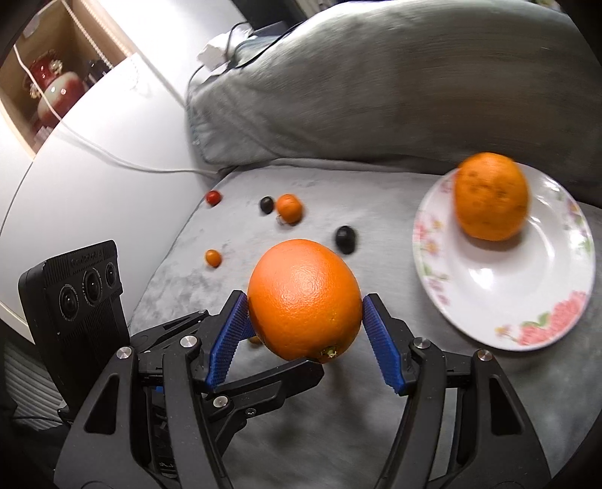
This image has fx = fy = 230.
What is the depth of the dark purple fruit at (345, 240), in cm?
23.0
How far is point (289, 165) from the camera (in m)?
0.40
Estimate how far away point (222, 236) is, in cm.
36.8
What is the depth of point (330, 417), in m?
0.14
